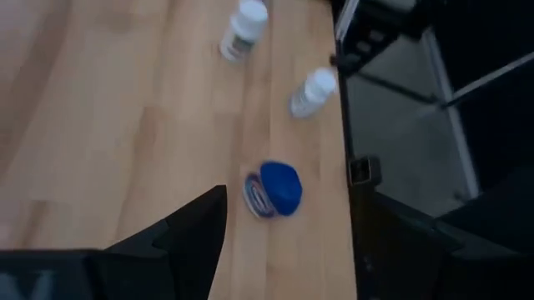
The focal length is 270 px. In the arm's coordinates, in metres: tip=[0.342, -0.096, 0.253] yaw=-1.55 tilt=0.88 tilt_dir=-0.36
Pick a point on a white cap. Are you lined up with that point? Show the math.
White cap: pixel (321, 79)
Going straight down, the gripper lands at: (188, 255)
Gap right in the picture ~ 0.148 m
Gap up in the picture ~ 0.246 m
Picture right, in the arm's axes = (cos(yaw), sin(yaw)) = (cos(-1.55), sin(-1.55)) = (0.021, -1.000)
Picture up, in the arm's axes = (-sin(yaw), cos(yaw)) = (1.000, 0.021)
Move = gap right * picture right + gap up * picture up = 0.148 * (0.021, -1.000) + 0.246 * (1.000, 0.021) = (0.249, -0.143) m
Target = tip + move = (0.342, -0.096) + (0.249, -0.143) = (0.591, -0.239) m
Length of the move = sqrt(0.249**2 + (-0.143)**2) = 0.287 m
Lined up (within 0.02 m)? 0.287 >= 0.02, so no
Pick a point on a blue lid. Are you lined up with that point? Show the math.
Blue lid: pixel (280, 182)
Going straight down, the gripper lands at: (188, 255)
Gap right in the picture ~ 0.082 m
Gap up in the picture ~ 0.076 m
Picture right, in the arm's axes = (cos(yaw), sin(yaw)) = (cos(-1.55), sin(-1.55)) = (0.021, -1.000)
Picture up, in the arm's axes = (-sin(yaw), cos(yaw)) = (1.000, 0.021)
Move = gap right * picture right + gap up * picture up = 0.082 * (0.021, -1.000) + 0.076 * (1.000, 0.021) = (0.078, -0.080) m
Target = tip + move = (0.342, -0.096) + (0.078, -0.080) = (0.420, -0.176) m
Length of the move = sqrt(0.078**2 + (-0.080)**2) = 0.112 m
Lined up (within 0.02 m)? 0.112 >= 0.02, so no
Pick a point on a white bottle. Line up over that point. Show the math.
White bottle: pixel (249, 17)
Going straight down, the gripper lands at: (188, 255)
Gap right in the picture ~ 0.025 m
Gap up in the picture ~ 0.300 m
Picture right, in the arm's axes = (cos(yaw), sin(yaw)) = (cos(-1.55), sin(-1.55)) = (0.021, -1.000)
Picture up, in the arm's axes = (-sin(yaw), cos(yaw)) = (1.000, 0.021)
Move = gap right * picture right + gap up * picture up = 0.025 * (0.021, -1.000) + 0.300 * (1.000, 0.021) = (0.301, -0.019) m
Target = tip + move = (0.342, -0.096) + (0.301, -0.019) = (0.643, -0.115) m
Length of the move = sqrt(0.301**2 + (-0.019)**2) = 0.302 m
Lined up before the move (within 0.02 m)? 0.302 >= 0.02, so no
